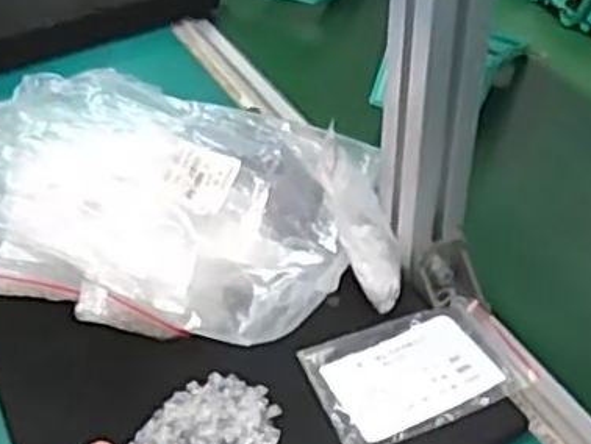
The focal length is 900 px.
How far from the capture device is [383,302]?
1.806ft

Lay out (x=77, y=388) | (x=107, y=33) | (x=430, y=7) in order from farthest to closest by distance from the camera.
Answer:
1. (x=107, y=33)
2. (x=77, y=388)
3. (x=430, y=7)

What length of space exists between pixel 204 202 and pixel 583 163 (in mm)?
329

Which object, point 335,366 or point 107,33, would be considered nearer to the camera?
point 335,366

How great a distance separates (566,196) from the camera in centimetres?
69.5

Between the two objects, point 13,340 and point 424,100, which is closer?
point 424,100

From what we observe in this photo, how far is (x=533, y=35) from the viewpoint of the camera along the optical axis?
86.1 cm

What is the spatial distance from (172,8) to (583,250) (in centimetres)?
44.7

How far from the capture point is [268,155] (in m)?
0.614

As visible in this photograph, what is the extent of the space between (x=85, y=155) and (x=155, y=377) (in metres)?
0.153

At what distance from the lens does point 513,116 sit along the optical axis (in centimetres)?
77.1

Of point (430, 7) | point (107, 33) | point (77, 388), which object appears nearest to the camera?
point (430, 7)

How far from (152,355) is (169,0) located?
437 mm

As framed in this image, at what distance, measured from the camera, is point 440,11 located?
45.7 cm

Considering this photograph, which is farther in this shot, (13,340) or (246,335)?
(13,340)

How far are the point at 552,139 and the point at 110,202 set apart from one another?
38.0 centimetres

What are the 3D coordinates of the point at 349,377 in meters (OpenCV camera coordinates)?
(0.031, 0.088, 0.517)

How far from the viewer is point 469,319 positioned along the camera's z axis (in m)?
0.551

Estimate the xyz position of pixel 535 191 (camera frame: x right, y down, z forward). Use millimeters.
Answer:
(189, -24, 705)

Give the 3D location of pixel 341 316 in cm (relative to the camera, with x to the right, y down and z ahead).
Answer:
(2.8, 5.7, 55.0)

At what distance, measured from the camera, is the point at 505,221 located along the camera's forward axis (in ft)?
2.279

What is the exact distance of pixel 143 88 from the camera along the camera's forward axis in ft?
2.096

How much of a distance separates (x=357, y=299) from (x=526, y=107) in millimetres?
313
